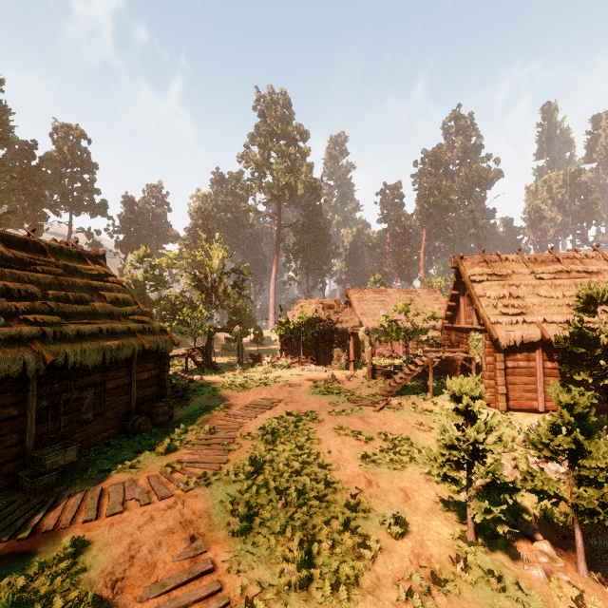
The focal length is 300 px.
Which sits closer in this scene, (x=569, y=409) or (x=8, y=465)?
(x=569, y=409)

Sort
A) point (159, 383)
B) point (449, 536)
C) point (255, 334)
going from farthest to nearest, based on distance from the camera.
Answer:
point (255, 334) > point (159, 383) > point (449, 536)

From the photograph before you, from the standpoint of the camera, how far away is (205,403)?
1609cm

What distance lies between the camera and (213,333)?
90.7 feet

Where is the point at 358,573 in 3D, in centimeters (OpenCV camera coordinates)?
(107, 526, 593)

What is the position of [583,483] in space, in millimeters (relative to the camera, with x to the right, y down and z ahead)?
(5583, 3573, 6066)

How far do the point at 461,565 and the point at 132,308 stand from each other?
47.0ft

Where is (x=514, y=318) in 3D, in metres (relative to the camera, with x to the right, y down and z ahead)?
(9.92, 0.69, 14.34)

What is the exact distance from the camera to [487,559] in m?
6.28

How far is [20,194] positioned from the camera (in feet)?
137

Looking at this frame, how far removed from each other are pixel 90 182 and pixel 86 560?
58668mm

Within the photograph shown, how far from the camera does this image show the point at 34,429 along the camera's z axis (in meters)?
8.62

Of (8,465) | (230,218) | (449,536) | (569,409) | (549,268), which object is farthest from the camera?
(230,218)

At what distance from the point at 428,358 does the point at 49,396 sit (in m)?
15.8

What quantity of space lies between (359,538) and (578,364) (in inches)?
456

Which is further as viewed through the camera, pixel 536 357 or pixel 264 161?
pixel 264 161

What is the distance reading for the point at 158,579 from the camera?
5574 millimetres

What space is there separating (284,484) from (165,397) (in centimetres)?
775

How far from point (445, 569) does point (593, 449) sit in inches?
154

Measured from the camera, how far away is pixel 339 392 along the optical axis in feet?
56.6

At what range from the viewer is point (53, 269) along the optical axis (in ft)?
38.4

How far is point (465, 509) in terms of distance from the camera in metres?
7.89
